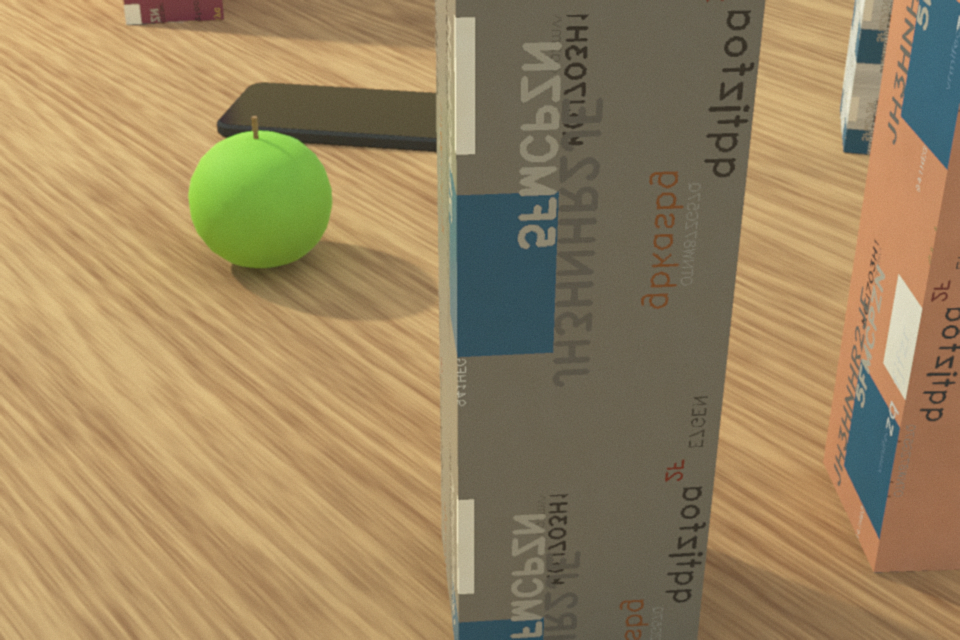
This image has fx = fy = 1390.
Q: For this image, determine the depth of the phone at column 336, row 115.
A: around 78.2 centimeters
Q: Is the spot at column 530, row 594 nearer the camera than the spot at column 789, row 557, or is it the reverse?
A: the spot at column 530, row 594
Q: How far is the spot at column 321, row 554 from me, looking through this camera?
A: around 45.7 centimeters
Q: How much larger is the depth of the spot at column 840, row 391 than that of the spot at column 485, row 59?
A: around 16.5 centimeters
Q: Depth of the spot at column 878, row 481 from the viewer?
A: around 44.3 centimeters
